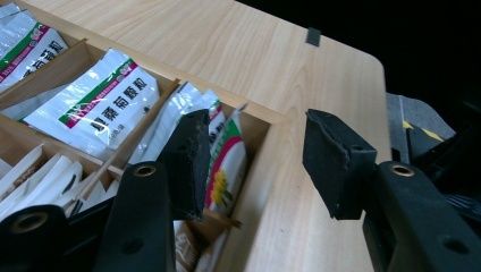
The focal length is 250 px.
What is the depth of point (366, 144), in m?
0.08
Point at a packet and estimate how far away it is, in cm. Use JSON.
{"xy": [92, 113], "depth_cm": 13.5}
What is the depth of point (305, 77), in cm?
31.9
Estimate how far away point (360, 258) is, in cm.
19.6
